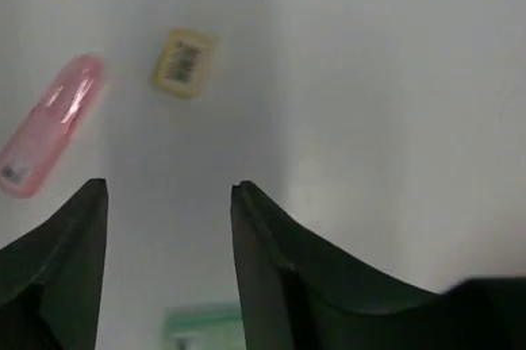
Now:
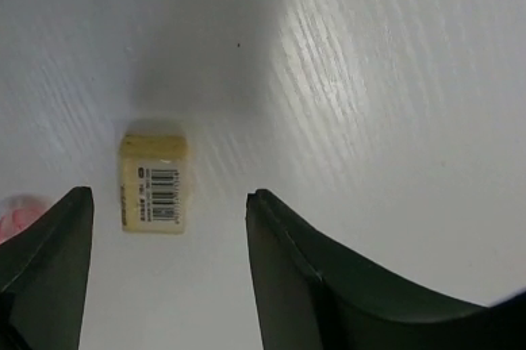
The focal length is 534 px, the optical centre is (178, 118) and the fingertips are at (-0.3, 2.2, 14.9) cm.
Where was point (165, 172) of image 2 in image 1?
[194, 49]
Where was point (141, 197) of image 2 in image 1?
[173, 61]
